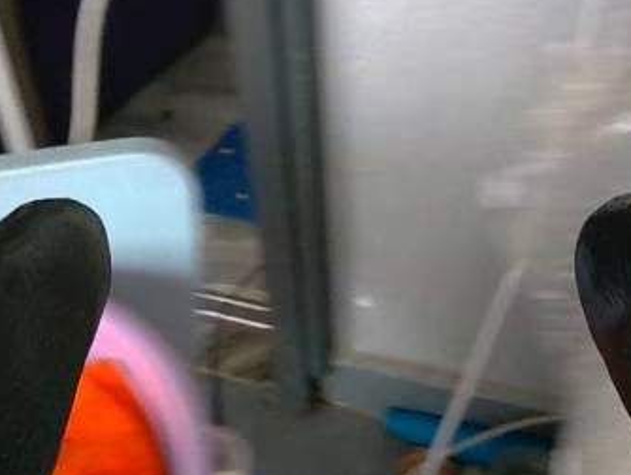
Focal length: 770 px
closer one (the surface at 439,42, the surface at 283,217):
the surface at 439,42
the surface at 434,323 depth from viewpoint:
91.4 cm
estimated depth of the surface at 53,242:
8.6 cm
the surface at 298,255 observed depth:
89.4 cm
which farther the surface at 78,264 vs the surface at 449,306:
the surface at 449,306
